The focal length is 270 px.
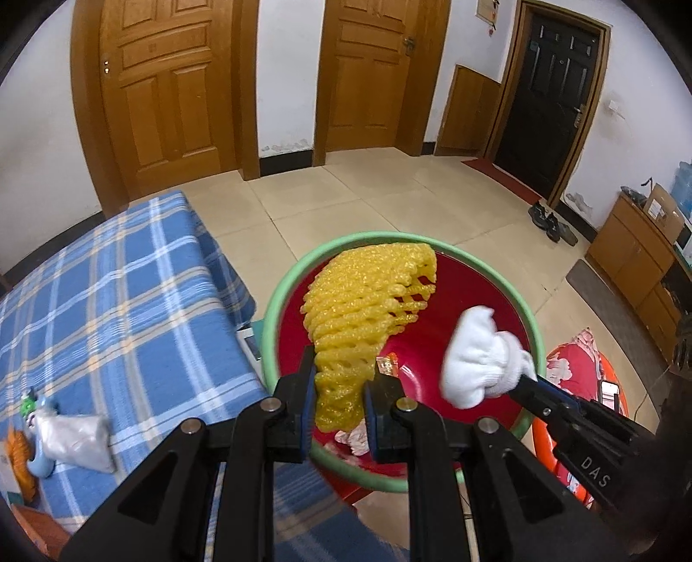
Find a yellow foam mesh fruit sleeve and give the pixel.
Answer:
(363, 303)

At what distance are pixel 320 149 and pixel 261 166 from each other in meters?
0.394

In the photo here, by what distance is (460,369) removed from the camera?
0.446 feet

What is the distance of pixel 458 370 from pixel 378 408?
8.2 centimetres

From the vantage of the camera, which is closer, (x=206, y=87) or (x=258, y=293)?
(x=258, y=293)

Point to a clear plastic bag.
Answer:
[78, 437]

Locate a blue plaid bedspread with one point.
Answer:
[108,294]

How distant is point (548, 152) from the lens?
169.0 centimetres

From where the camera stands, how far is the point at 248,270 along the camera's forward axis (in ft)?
3.181

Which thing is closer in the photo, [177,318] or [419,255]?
[419,255]

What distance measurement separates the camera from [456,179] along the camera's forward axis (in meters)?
1.773

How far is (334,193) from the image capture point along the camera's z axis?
4.582ft

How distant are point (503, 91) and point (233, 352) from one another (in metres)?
2.934

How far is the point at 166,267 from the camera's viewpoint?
193mm

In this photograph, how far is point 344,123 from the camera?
167.9 centimetres

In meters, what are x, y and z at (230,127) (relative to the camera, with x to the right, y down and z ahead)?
(-0.684, -0.966, 1.308)

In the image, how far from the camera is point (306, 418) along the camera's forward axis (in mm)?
73

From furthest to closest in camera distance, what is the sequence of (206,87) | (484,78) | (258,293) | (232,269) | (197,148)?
1. (484,78)
2. (197,148)
3. (206,87)
4. (258,293)
5. (232,269)

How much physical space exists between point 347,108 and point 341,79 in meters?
0.239

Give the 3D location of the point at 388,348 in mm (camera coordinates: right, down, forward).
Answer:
(77, 104, 434)
